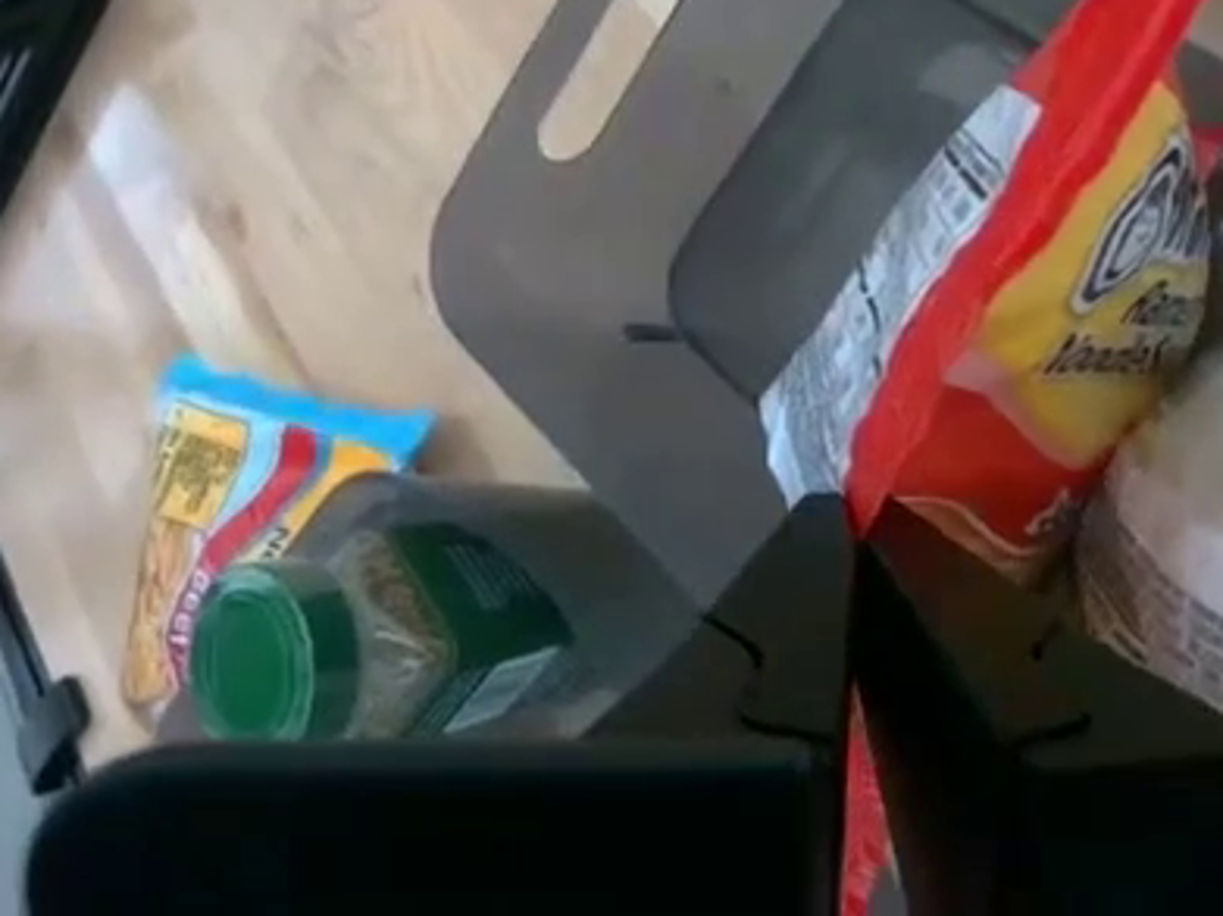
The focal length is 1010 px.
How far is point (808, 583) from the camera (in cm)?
8.1
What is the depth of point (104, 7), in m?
0.468
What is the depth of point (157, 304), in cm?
43.7
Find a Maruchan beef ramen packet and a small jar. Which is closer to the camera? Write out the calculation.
Maruchan beef ramen packet: at (264, 448), depth ≈ 35.2 cm
Small jar: at (398, 639), depth ≈ 22.4 cm
Compare the depths: 22.4 < 35.2
Closer: small jar
